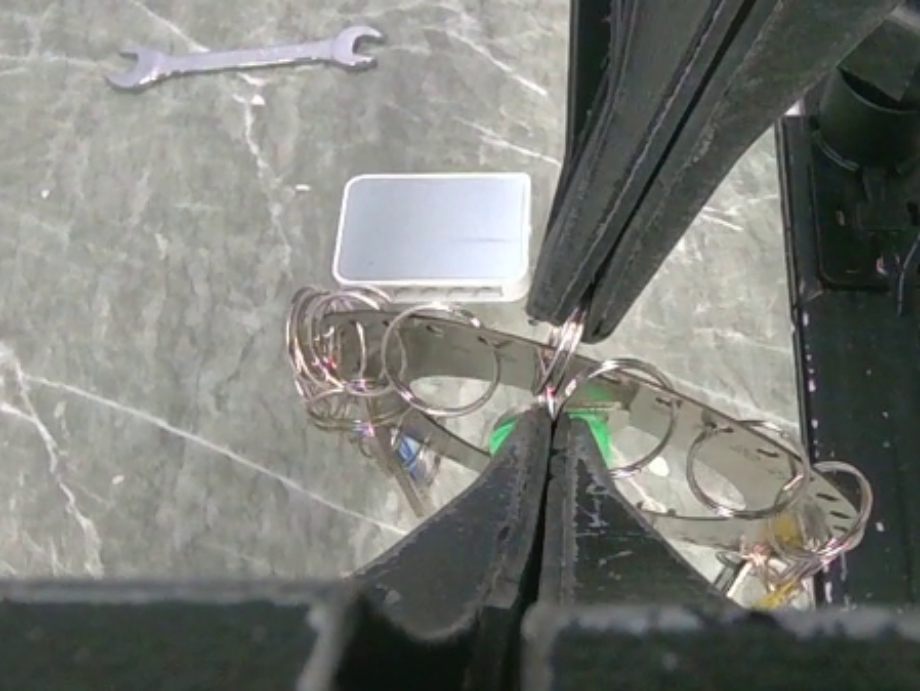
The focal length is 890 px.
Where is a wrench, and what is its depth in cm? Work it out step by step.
Position in the image: (152, 64)
Endpoints: (129, 68), (355, 48)
Size in pixels = √((355 - 129)² + (68 - 48)²) = 227 px
Real size ≈ 14.4 cm
Depth = focal length · real size / size in pixels = 890 · 14.4 / 227 = 56.5 cm
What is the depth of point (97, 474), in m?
0.447
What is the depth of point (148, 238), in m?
0.506
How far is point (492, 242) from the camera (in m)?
0.477
